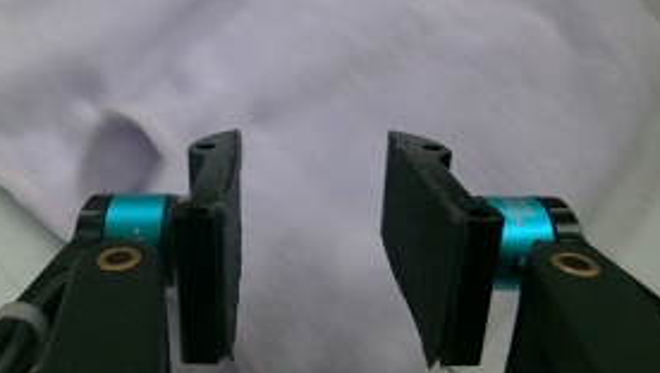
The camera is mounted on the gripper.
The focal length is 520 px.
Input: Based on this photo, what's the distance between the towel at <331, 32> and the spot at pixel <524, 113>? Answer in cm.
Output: About 9 cm
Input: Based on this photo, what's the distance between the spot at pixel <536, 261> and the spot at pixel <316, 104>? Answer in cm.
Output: About 16 cm
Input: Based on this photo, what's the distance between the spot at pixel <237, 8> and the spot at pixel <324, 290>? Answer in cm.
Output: About 15 cm
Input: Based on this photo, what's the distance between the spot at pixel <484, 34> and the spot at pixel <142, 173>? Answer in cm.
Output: About 16 cm
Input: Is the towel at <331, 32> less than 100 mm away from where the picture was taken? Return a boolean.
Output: False
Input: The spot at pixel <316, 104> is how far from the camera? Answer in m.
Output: About 0.22 m
